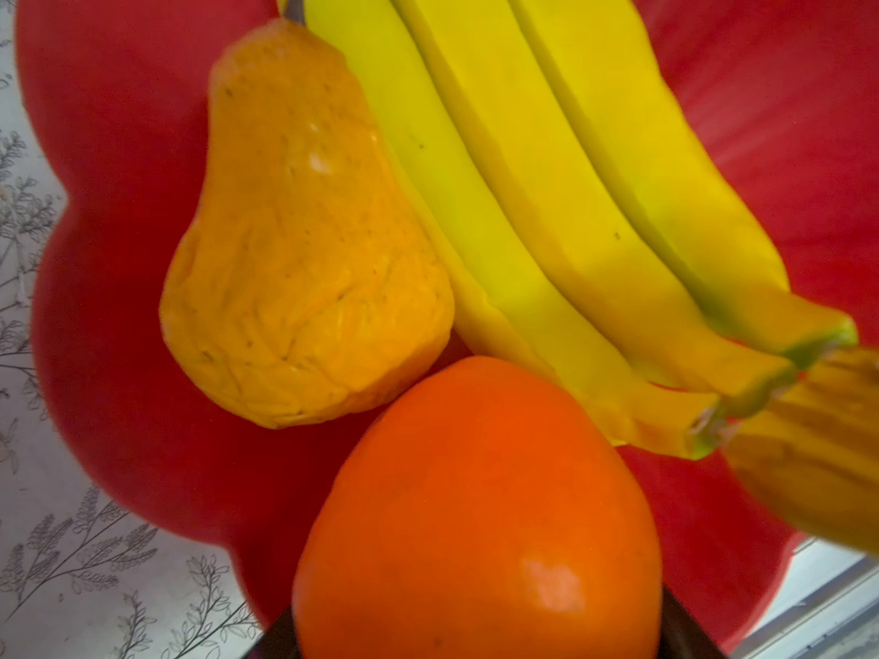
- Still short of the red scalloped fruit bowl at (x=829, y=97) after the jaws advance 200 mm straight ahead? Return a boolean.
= False
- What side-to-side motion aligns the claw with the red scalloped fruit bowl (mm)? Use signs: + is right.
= 99
